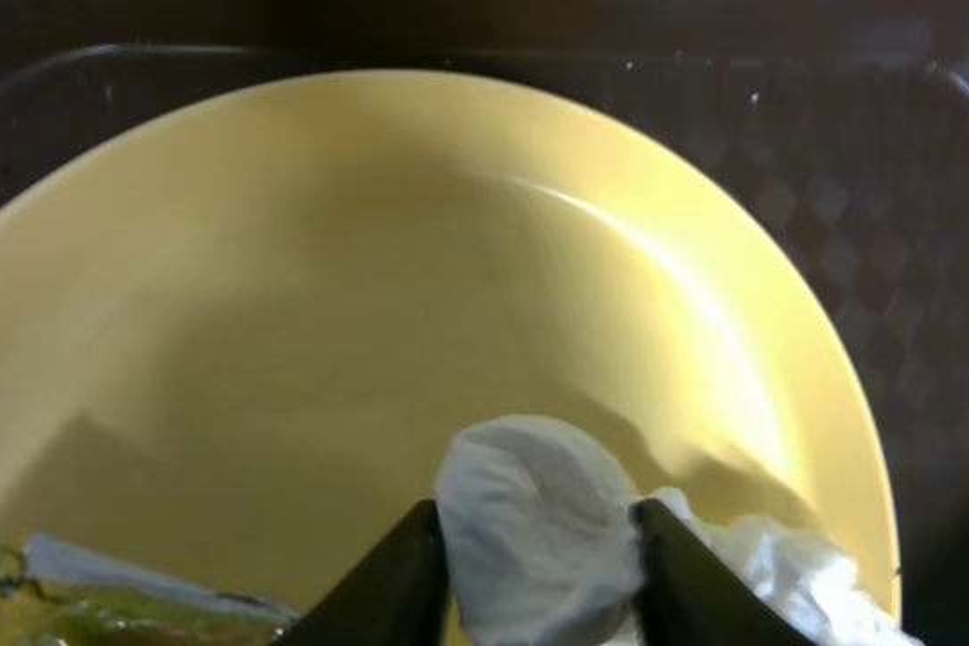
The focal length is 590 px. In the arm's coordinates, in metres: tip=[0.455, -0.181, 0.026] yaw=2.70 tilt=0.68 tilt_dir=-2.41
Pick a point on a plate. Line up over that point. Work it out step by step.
Plate: pixel (372, 259)
Spot straight below the gripper: (528, 530)
Gap right in the picture ~ -0.026 m
Gap up in the picture ~ 0.051 m
Picture right, in the arm's axes = (cos(yaw), sin(yaw)) = (cos(2.70), sin(2.70)) = (-0.904, 0.427)
Picture up, in the arm's axes = (-sin(yaw), cos(yaw)) = (-0.427, -0.904)
Move = gap right * picture right + gap up * picture up = -0.026 * (-0.904, 0.427) + 0.051 * (-0.427, -0.904) = (0.002, -0.057) m
Goal = tip + move = (0.455, -0.181) + (0.002, -0.057) = (0.457, -0.238) m
Distance to move = sqrt(0.002**2 + (-0.057)**2) = 0.057 m
Lined up already (within 0.02 m)? 0.057 >= 0.02, so no
